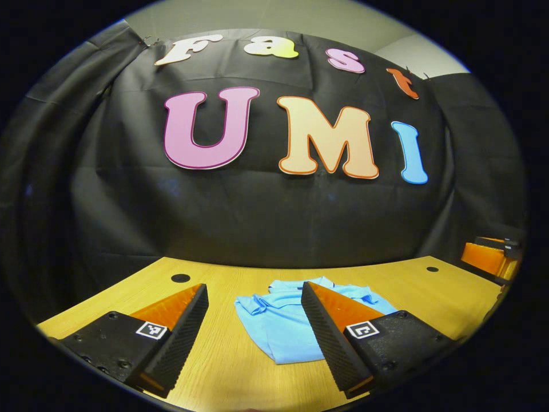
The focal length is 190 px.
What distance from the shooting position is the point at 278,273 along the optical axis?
1.639 feet

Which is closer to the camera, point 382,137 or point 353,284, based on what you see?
point 353,284

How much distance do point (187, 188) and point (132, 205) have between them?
22.7 cm

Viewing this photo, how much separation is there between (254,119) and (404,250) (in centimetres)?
74.6

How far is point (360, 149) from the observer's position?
1.738ft

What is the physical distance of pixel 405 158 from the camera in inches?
21.08

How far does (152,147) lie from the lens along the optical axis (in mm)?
485

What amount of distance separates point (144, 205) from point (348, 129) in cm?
73.4

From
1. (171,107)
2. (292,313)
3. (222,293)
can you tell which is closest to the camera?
(292,313)

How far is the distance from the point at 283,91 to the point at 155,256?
0.777 metres

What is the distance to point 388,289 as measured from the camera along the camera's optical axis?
390 millimetres

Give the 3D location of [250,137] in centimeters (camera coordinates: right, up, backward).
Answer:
(-6.7, 23.4, -51.1)

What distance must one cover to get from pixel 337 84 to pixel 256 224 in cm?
66.6

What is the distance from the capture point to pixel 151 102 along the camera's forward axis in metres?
0.464

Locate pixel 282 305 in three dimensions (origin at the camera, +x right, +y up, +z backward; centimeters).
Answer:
(2.2, -22.8, -32.2)

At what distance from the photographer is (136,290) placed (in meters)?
0.291

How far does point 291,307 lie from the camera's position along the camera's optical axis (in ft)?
1.036

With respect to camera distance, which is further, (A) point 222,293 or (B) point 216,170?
(B) point 216,170

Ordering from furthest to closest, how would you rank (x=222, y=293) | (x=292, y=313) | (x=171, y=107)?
(x=171, y=107) → (x=222, y=293) → (x=292, y=313)

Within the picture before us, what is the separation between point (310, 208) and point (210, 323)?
1.381ft

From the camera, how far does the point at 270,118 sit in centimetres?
51.5

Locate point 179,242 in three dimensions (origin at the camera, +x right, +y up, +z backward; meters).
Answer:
(-0.295, -0.131, -0.507)

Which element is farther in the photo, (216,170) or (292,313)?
(216,170)
